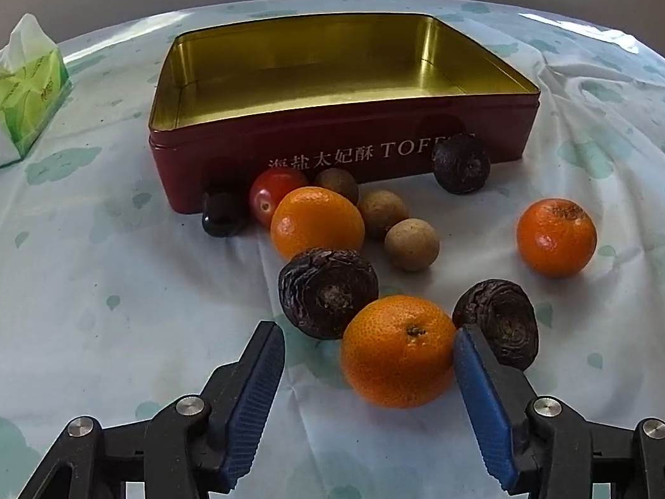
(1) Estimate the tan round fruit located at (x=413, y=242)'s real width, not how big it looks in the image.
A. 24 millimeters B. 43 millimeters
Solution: A
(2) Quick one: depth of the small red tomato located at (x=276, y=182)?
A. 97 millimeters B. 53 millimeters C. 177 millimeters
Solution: C
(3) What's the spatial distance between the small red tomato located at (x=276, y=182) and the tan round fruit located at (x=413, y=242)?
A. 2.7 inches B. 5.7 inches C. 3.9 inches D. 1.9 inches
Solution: A
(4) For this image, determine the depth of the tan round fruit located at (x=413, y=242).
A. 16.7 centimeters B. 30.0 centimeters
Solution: A
